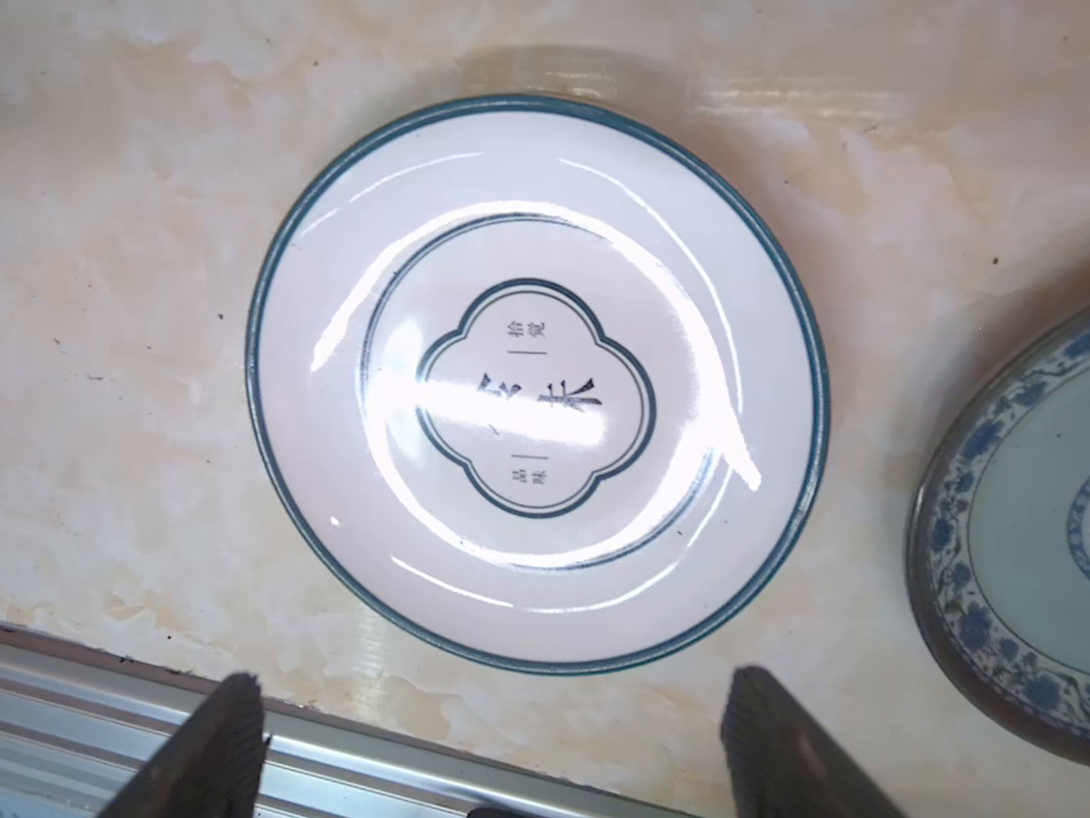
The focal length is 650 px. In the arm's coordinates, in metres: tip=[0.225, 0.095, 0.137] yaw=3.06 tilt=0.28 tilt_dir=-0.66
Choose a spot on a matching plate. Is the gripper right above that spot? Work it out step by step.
Matching plate: at (537, 367)
Spot straight below the gripper: (574, 376)
Error right in the picture ≈ -0.012 m
Error up in the picture ≈ 0.002 m
Picture right, in the arm's axes = (cos(yaw), sin(yaw)) = (cos(3.06), sin(3.06)) = (-0.997, 0.082)
Picture up, in the arm's axes = (-sin(yaw), cos(yaw)) = (-0.082, -0.997)
Move = error right × picture right + error up × picture up = -0.012 × (-0.997, 0.082) + 0.002 × (-0.082, -0.997) = (0.012, -0.003) m
Goal = tip + move = (0.225, 0.095) + (0.012, -0.003) = (0.237, 0.092) m
Length of the move = √(0.012² + (-0.003)²) = 0.012 m
Lined up (within 0.02 m)? 0.012 < 0.02, so yes
